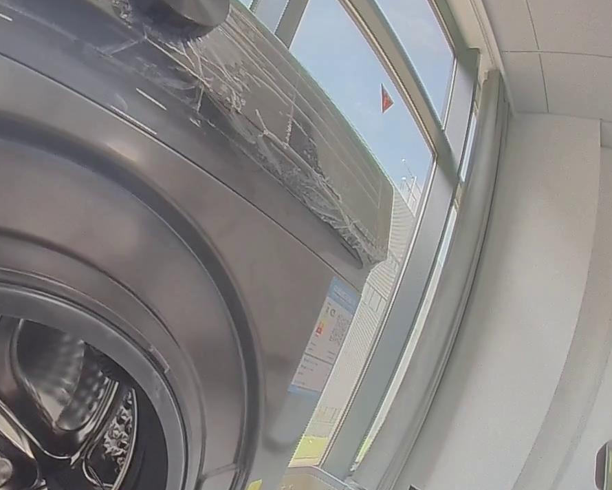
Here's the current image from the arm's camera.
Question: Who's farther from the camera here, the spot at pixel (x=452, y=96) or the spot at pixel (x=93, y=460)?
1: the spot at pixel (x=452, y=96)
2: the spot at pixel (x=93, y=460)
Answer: 1

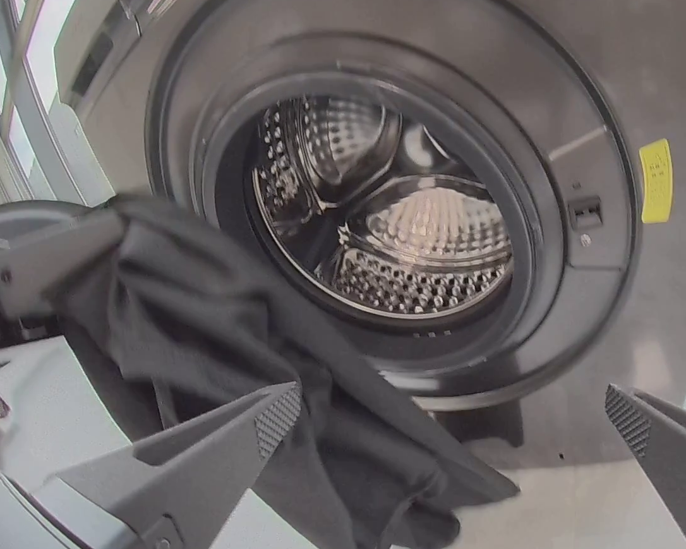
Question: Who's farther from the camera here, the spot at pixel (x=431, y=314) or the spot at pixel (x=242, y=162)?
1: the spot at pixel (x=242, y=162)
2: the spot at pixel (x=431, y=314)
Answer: 2

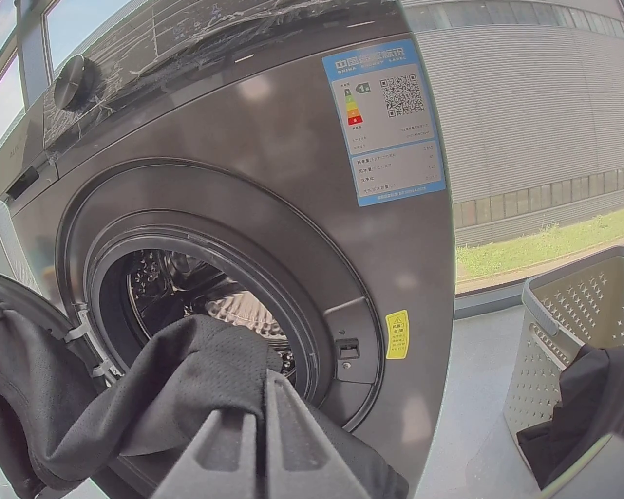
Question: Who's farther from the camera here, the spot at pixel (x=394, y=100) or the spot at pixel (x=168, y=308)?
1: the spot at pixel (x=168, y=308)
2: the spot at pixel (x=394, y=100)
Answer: 1

